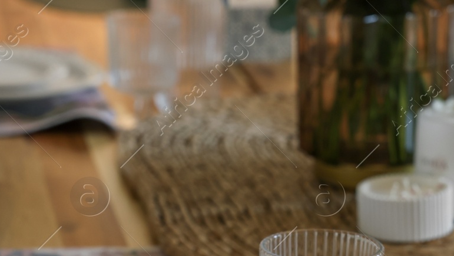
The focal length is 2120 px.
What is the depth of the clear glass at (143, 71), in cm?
228.9
